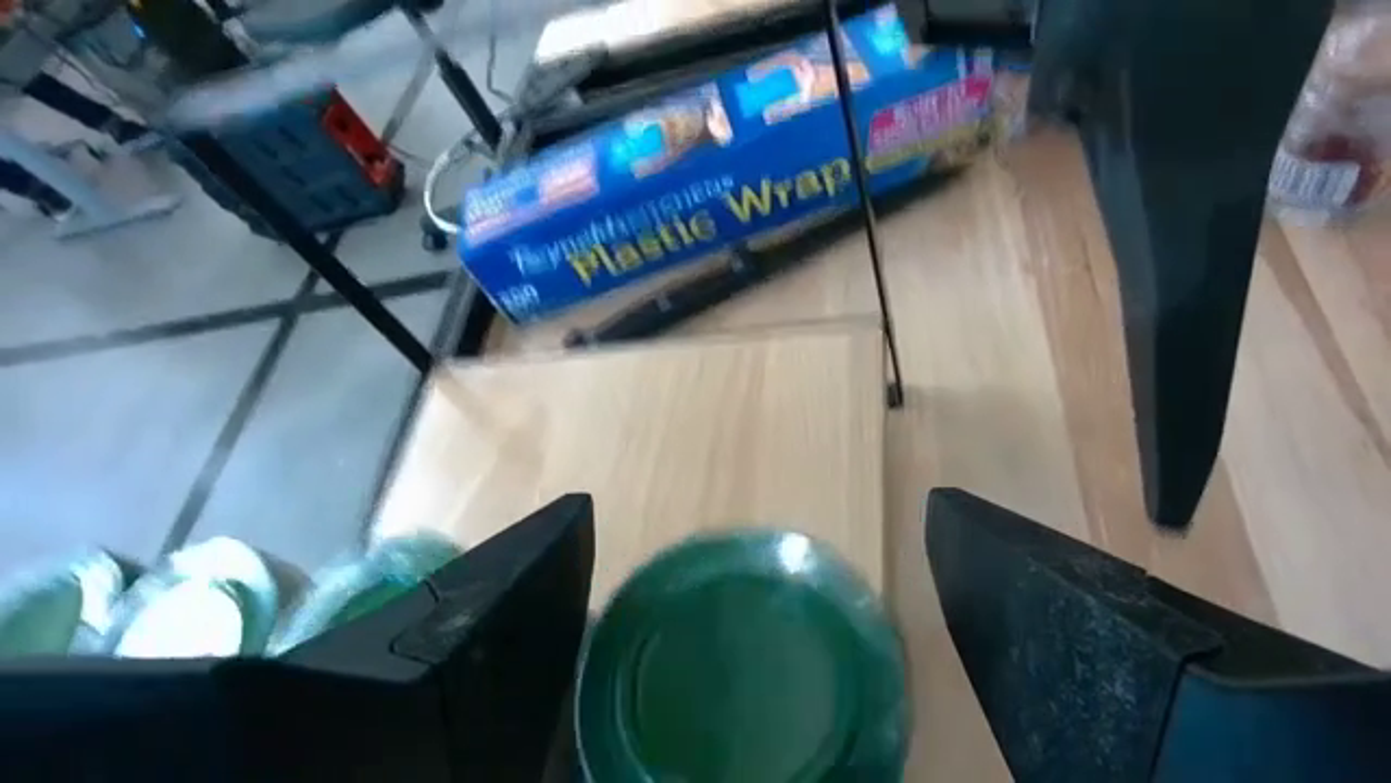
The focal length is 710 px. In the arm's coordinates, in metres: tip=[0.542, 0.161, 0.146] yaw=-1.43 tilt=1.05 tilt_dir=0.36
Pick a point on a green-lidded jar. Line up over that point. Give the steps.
Green-lidded jar: at (370, 579)
Spot straight below the gripper: (904, 728)
Gap right in the image: about -0.070 m
Gap up in the image: about -0.002 m
Image right, in the arm's axes = (cos(yaw), sin(yaw)) = (cos(-1.43), sin(-1.43)) = (0.140, -0.990)
Image up, in the arm's axes = (-sin(yaw), cos(yaw)) = (0.990, 0.140)
Move = gap right * image right + gap up * image up = -0.070 * (0.140, -0.990) + (-0.002) * (0.990, 0.140) = (-0.012, 0.069) m
Goal = tip + move = (0.542, 0.161) + (-0.012, 0.069) = (0.530, 0.230) m
Distance to move = sqrt((-0.012)^2 + 0.069^2) = 0.070 m
Lined up already (within 0.02 m)? 0.070 >= 0.02, so no
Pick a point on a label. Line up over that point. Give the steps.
Label: at (1311, 183)
Spot straight below the gripper: (904, 728)
Gap right in the image: about 0.178 m
Gap up in the image: about 0.163 m
Image right, in the arm's axes = (cos(yaw), sin(yaw)) = (cos(-1.43), sin(-1.43)) = (0.140, -0.990)
Image up, in the arm's axes = (-sin(yaw), cos(yaw)) = (0.990, 0.140)
Move = gap right * image right + gap up * image up = 0.178 * (0.140, -0.990) + 0.163 * (0.990, 0.140) = (0.186, -0.153) m
Goal = tip + move = (0.542, 0.161) + (0.186, -0.153) = (0.728, 0.008) m
Distance to move = sqrt(0.186^2 + (-0.153)^2) = 0.241 m
Lined up already (within 0.02 m)? 0.241 >= 0.02, so no
